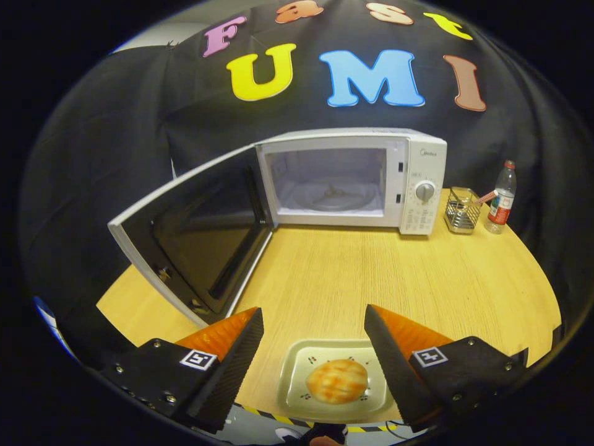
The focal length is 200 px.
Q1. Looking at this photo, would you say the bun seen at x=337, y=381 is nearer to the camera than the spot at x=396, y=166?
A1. yes

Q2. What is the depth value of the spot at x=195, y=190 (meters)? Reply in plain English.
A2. The camera is 0.247 meters from the spot at x=195, y=190.

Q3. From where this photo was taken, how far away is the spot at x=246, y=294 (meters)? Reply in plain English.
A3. 0.360 meters or so.

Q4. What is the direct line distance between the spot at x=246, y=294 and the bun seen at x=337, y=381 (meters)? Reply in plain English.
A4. Looks like 0.252 meters.

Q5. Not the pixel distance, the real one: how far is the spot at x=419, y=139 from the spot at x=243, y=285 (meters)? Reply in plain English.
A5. Somewhere around 0.447 meters.

